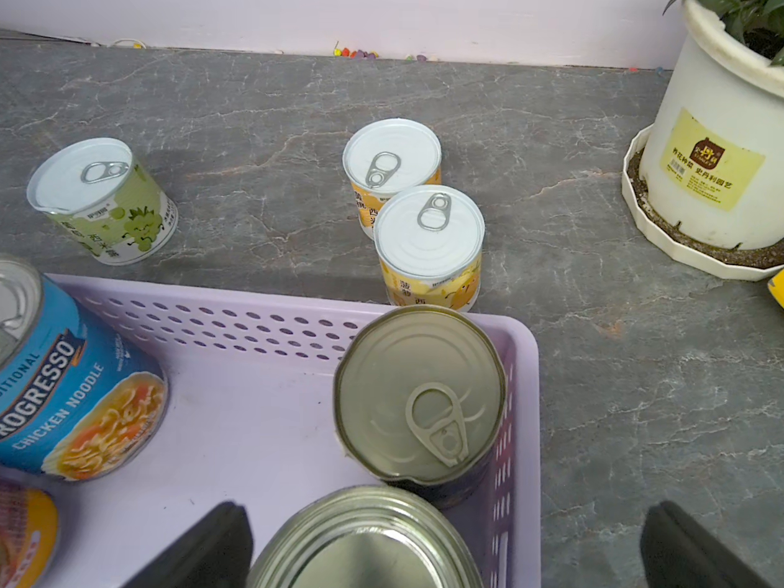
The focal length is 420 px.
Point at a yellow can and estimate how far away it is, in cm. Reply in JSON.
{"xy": [395, 150], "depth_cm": 32.2}
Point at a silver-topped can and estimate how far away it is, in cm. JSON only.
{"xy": [420, 377], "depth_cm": 18.0}
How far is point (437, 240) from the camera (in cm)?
27.5
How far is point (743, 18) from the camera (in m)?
0.24
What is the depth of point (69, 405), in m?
0.22
